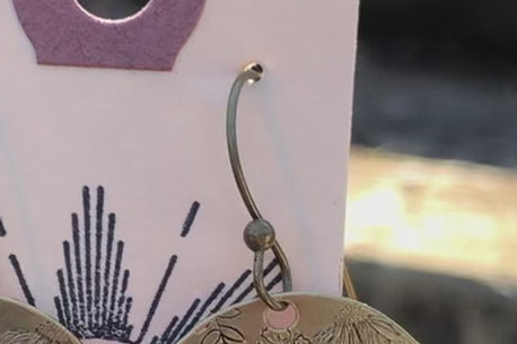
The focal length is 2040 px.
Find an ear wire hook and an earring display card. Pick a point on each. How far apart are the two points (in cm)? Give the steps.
Ear wire hook: pixel (256, 222), depth: about 18.8 cm
Earring display card: pixel (106, 249), depth: about 19.2 cm
Offset across the image: about 1.4 cm
Depth offset = 19.2 - 18.8 = 0.4 cm
Total distance = sqrt(offset across the image^2 + depth offset^2) = sqrt(1.4^2 + 0.4^2) = 1.5 cm
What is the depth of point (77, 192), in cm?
19.1
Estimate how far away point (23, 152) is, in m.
0.19
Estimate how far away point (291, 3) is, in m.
0.19
